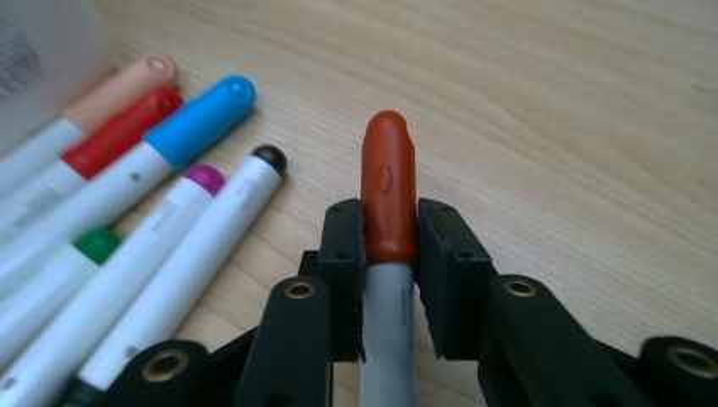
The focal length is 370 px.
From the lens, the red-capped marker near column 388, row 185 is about 9.6cm away.
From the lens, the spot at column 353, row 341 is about 7.4cm away.
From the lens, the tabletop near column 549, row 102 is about 16.6cm away.
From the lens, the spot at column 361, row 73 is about 17.2cm away.
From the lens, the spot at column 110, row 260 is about 11.3cm away.
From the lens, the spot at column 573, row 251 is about 13.2cm away.
